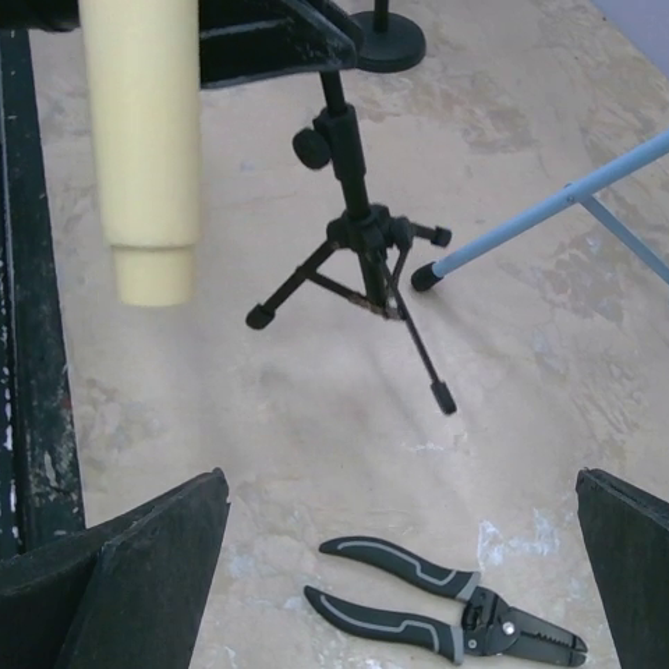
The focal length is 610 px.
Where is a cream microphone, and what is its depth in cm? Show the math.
Location: (140, 31)
Edge pixels: (93, 153), (201, 151)
Size in the image = sqrt((201 - 93)**2 + (153 - 151)**2) = 108 px
Actual size ~ 3.1 cm
Depth = focal length * actual size / size in the image = 610 * 3.1 / 108 = 17.5 cm
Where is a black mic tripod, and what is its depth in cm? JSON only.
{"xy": [364, 230], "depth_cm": 33.9}
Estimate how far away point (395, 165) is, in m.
0.609
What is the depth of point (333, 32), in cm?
27.2
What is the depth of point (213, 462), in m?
0.424
